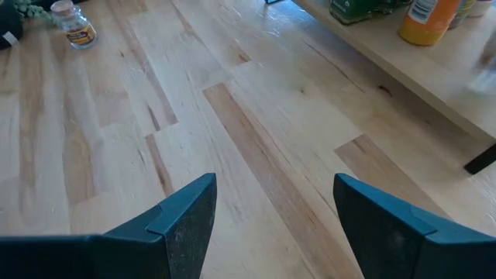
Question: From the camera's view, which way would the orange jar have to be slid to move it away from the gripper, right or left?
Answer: right

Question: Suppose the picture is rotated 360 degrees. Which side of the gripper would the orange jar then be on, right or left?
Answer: right

